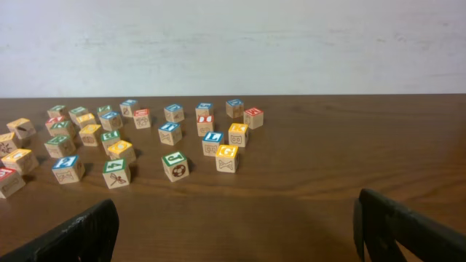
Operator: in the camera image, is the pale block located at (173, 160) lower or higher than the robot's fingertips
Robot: The pale block located at (173, 160) is higher in the camera image.
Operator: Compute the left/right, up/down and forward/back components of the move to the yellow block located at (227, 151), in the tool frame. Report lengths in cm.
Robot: In gripper coordinates, the offset from the fingertips to the yellow block located at (227, 151) is 0.7 cm left, 10.7 cm down and 24.0 cm forward.
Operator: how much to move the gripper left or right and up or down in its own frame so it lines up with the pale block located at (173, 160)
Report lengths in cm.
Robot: Aligning the claw with the pale block located at (173, 160) in the gripper's own frame takes 8.5 cm left and 11.3 cm down.
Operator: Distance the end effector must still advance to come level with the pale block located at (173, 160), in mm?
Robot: About 224 mm along the axis.
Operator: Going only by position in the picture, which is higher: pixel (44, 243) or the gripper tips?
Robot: In the picture, the gripper tips appear higher than pixel (44, 243).
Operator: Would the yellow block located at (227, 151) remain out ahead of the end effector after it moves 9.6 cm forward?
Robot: yes
